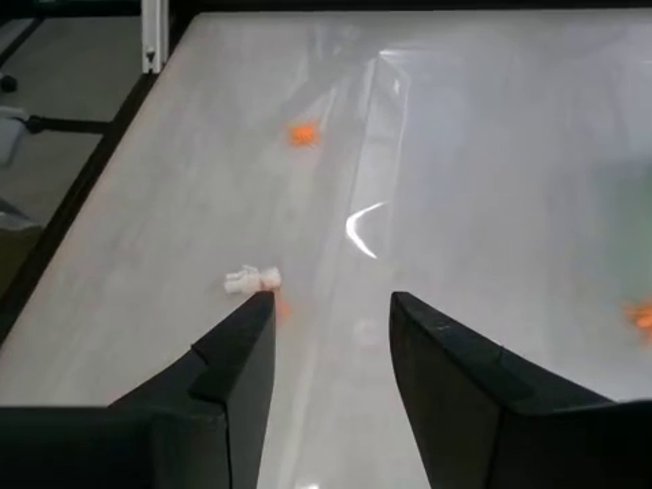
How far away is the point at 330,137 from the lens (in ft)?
1.18

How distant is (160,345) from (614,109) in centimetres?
37.8

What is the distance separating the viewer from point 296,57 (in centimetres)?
42.9

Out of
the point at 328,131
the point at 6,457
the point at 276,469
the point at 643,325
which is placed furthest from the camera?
the point at 328,131

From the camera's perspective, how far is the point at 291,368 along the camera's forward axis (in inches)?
9.97

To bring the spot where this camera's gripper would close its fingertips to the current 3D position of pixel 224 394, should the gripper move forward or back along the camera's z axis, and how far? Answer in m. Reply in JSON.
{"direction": "back", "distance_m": 0.050}

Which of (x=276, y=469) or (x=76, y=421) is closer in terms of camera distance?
(x=76, y=421)

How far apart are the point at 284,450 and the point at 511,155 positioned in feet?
0.84

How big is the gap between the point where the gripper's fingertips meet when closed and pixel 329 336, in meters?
0.16

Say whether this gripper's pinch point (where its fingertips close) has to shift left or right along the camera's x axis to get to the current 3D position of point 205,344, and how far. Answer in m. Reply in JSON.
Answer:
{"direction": "left", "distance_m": 0.025}

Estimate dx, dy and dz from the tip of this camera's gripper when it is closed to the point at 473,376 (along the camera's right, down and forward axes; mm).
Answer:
(18, 2, -40)

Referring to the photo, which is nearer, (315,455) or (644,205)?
(315,455)

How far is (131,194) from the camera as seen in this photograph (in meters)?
0.34

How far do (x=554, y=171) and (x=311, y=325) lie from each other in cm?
20.6

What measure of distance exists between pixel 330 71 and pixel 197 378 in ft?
1.29

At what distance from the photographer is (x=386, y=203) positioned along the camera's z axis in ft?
1.04

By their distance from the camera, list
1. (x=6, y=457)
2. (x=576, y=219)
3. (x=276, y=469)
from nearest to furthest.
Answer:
1. (x=6, y=457)
2. (x=276, y=469)
3. (x=576, y=219)

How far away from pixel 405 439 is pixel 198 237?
18.7cm

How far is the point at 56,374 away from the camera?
260 millimetres

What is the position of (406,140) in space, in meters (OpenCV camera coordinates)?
(0.063, -0.082, 0.352)

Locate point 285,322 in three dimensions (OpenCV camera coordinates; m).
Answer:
(-0.025, 0.048, 0.270)

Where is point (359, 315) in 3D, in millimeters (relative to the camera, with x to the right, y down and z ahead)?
(20, 43, 269)

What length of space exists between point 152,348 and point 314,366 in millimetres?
100

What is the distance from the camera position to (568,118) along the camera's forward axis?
0.35 meters

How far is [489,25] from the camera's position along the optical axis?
434 mm

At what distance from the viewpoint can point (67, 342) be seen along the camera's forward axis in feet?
0.89

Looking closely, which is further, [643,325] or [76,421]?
[643,325]
